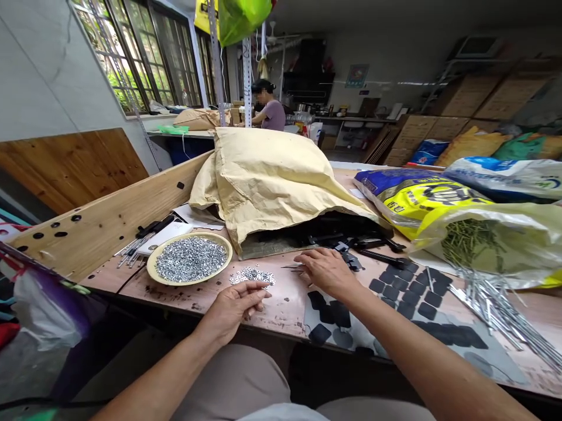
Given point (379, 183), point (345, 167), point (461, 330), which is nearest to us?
point (461, 330)

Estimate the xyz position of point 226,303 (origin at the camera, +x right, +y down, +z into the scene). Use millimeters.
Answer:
(-86, 193, 283)

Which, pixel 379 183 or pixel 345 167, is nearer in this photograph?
pixel 379 183

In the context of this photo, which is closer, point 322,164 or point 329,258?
point 329,258

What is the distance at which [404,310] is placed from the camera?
39.1 centimetres

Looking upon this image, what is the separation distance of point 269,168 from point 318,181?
16.6 centimetres

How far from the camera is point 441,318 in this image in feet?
1.26

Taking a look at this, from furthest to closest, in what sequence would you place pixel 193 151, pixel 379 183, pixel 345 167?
pixel 193 151 → pixel 345 167 → pixel 379 183

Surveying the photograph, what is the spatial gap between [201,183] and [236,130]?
1.000 feet

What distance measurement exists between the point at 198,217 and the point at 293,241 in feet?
1.02

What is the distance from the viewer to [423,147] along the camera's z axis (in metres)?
2.16

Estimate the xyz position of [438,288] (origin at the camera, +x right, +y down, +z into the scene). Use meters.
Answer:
(0.348, 0.232, 0.445)

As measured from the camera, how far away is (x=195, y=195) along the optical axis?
56.4 centimetres

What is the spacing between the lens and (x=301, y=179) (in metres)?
0.59

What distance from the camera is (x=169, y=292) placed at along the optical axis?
0.36 meters

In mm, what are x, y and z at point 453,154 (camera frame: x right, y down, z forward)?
(1634, -717, 1894)

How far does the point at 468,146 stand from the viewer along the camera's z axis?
1.81m

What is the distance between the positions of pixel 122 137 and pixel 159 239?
3.793 feet

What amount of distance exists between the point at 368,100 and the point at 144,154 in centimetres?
342.5

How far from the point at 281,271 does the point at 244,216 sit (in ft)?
0.71

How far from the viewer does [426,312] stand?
393 millimetres

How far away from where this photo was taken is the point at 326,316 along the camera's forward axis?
358mm
